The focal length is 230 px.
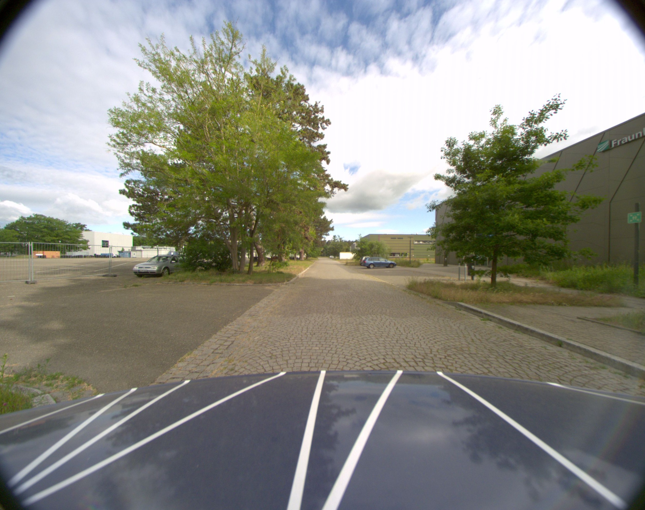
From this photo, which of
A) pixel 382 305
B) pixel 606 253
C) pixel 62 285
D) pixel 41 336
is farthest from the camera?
pixel 606 253

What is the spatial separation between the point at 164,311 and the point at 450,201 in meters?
10.9

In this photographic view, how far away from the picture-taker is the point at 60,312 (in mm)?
6292

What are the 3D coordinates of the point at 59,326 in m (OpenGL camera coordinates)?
(-5.99, -1.56, -5.14)

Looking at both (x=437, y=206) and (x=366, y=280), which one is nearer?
(x=437, y=206)

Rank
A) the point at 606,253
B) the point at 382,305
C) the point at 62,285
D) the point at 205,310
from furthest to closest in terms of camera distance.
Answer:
the point at 606,253 > the point at 62,285 > the point at 382,305 > the point at 205,310

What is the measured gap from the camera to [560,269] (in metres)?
14.4

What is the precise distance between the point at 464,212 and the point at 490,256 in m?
3.02

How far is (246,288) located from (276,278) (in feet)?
9.58

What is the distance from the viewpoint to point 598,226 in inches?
621

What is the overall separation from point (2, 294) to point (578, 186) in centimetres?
3358

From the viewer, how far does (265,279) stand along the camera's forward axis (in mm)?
13233

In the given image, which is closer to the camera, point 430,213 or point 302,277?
point 430,213

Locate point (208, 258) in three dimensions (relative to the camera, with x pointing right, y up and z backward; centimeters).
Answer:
(-686, -8, -1342)

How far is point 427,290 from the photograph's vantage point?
963 centimetres

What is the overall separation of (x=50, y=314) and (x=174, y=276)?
309 inches

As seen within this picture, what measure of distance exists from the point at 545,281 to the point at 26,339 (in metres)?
21.2

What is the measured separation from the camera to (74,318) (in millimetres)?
5739

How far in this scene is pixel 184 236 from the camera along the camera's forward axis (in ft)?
66.0

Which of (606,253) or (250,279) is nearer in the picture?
(250,279)

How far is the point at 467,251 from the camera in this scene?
872 centimetres

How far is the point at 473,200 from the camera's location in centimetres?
841

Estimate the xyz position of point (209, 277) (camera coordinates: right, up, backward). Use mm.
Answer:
(-6561, -1137, -12972)
